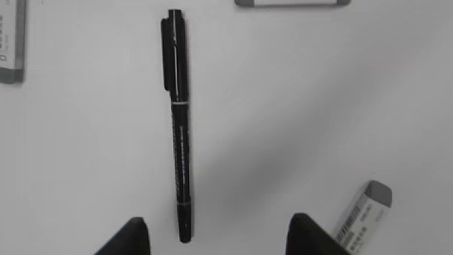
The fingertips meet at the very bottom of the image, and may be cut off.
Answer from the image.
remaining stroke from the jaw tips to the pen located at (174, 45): 110 mm
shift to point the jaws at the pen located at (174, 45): Left 22 mm, then up 50 mm
